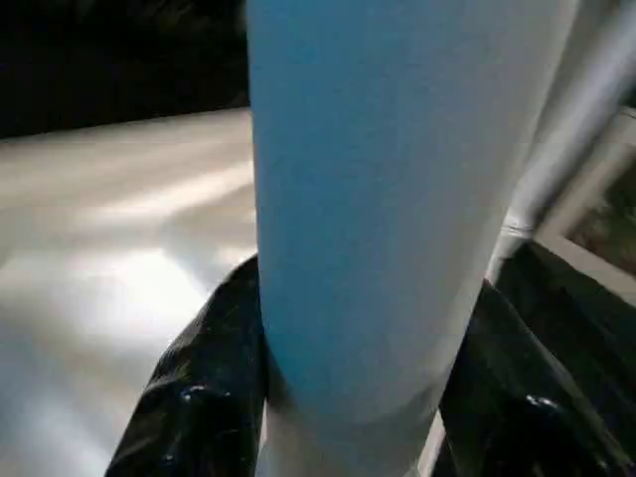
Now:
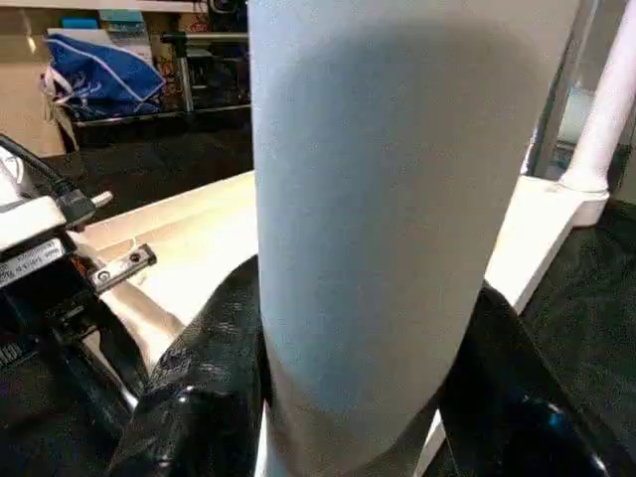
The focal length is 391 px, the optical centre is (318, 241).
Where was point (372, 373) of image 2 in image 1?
moved
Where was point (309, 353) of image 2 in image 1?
moved
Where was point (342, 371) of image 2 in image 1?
moved
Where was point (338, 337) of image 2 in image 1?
moved
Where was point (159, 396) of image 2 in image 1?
on the gripper
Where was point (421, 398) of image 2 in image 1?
on the gripper
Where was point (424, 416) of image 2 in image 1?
on the gripper
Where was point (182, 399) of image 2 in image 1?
on the gripper
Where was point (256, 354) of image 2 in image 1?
on the gripper
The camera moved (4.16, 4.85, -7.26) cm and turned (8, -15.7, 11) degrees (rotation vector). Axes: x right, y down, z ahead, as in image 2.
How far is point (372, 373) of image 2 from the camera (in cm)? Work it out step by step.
In image 1: it moved, so can't triangulate
Depth by eye: about 6.3 cm
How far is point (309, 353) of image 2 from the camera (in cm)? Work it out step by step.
In image 1: it moved, so can't triangulate
Depth by eye: about 6.3 cm
